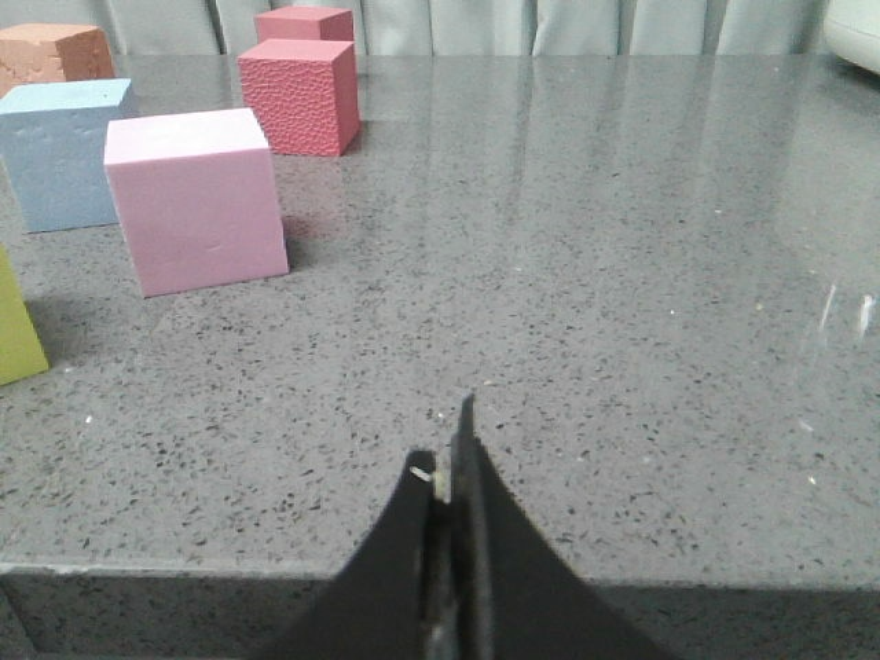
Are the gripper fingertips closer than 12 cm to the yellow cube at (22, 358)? No
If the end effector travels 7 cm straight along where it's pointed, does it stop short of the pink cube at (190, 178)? Yes
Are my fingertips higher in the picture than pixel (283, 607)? Yes.
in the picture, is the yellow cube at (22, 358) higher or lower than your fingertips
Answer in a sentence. The yellow cube at (22, 358) is higher in the picture.
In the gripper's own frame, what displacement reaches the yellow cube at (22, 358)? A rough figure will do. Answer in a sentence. It's 15 cm left, 3 cm down and 12 cm forward.
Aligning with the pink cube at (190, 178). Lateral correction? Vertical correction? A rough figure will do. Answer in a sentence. Jog 10 cm left and 3 cm up.
